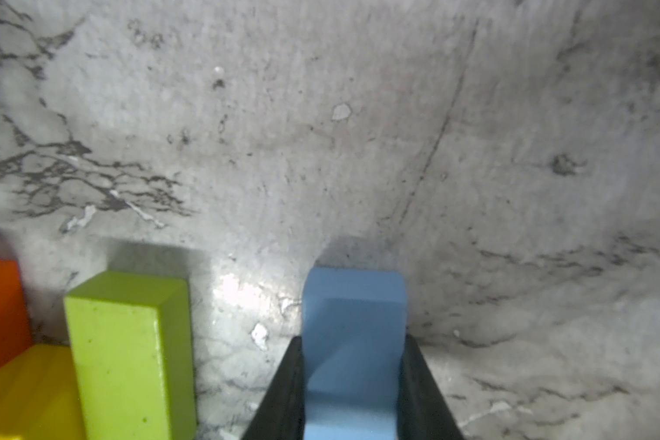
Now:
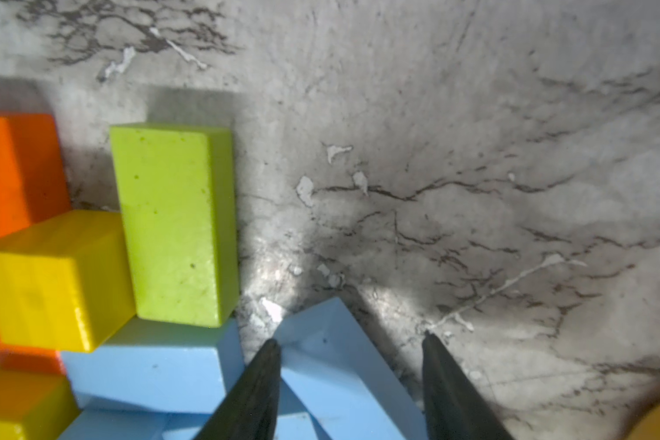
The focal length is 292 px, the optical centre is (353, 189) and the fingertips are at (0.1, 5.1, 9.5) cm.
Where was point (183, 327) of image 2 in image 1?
out of view
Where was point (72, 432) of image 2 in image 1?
out of view
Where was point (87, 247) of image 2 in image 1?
[36, 423]
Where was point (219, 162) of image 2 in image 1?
[171, 323]
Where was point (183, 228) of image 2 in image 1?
[135, 388]
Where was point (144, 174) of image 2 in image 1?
[97, 339]
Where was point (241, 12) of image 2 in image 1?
[196, 182]
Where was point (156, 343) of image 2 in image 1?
out of view
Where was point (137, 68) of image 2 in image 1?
[97, 223]
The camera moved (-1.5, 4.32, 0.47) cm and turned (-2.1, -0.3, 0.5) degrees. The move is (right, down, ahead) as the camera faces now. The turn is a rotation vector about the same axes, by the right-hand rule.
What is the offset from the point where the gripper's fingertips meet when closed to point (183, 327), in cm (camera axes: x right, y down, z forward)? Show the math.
In image 1: out of view, so can't triangulate
Depth by eye ~ 10.5 cm
Right of the camera ~ -6.1 cm
Down from the camera ~ 4.7 cm
From the fingertips = (right, down, depth) - fingertips = (-6.1, 4.7, 10.5) - (0.1, 5.1, 9.5) = (-6.2, -0.4, 1.0) cm
Between the fingers? no
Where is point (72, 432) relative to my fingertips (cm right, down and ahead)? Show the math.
In image 1: out of view, so can't triangulate
Depth by eye ~ 10.5 cm
Right of the camera ~ -10.1 cm
Down from the camera ~ 8.2 cm
From the fingertips = (right, down, depth) - fingertips = (-10.1, 8.2, 10.5) - (0.1, 5.1, 9.5) = (-10.2, 3.1, 1.0) cm
Between the fingers? no
